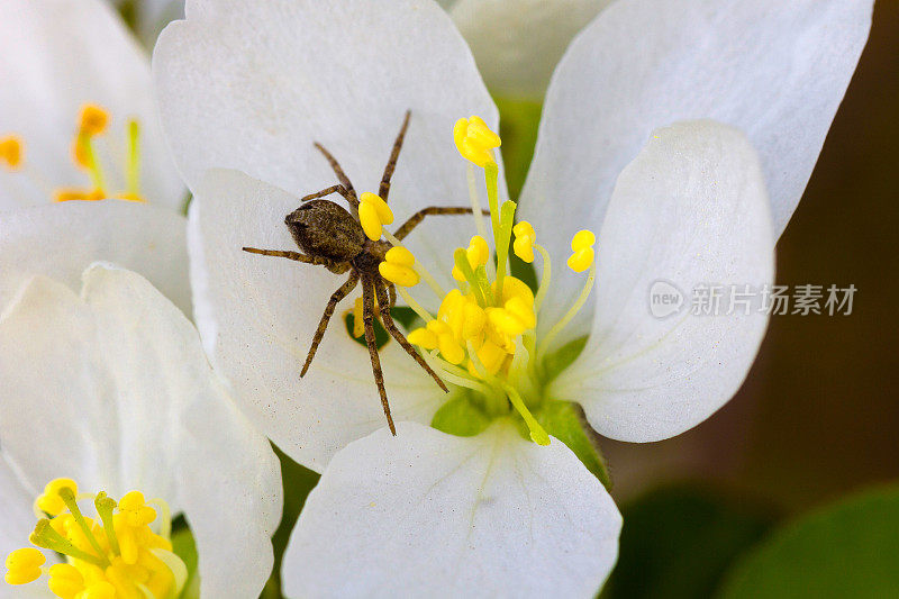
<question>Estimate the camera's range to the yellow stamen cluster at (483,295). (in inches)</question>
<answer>2.5in</answer>
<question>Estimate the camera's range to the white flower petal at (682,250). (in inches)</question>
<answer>2.3in</answer>
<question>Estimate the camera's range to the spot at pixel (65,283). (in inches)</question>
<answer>2.4in</answer>
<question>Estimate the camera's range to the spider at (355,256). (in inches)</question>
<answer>2.6in</answer>
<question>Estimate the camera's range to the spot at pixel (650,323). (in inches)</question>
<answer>2.4in</answer>
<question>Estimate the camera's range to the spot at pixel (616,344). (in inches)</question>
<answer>2.5in</answer>
